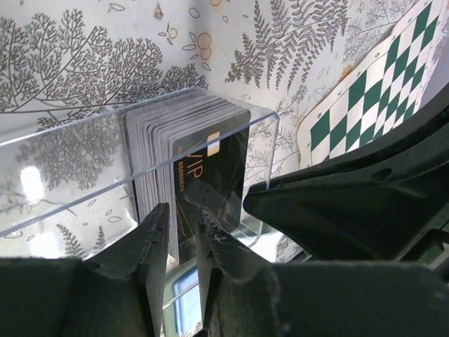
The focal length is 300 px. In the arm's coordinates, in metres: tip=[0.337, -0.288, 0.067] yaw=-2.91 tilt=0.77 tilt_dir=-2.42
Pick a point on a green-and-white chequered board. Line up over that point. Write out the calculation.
Green-and-white chequered board: at (372, 101)
Spot straight below the gripper: (151, 187)
Gap right in the image ~ 0.365 m
Gap up in the image ~ -0.031 m (measured in the arm's xy plane; from this camera angle, the point appears above the landing spot)
Image right, in the arm's axes = (cos(yaw), sin(yaw)) = (cos(-2.91), sin(-2.91)) = (-0.973, -0.230)
Image up, in the arm's axes = (-sin(yaw), cos(yaw)) = (0.230, -0.973)
Move = gap right * image right + gap up * image up = 0.365 * (-0.973, -0.230) + (-0.031) * (0.230, -0.973) = (-0.362, -0.054) m
Target = tip + move = (0.337, -0.288) + (-0.362, -0.054) = (-0.025, -0.342) m
Distance to move = sqrt((-0.362)**2 + (-0.054)**2) = 0.366 m
Already lined up (within 0.02 m)? 0.366 >= 0.02, so no
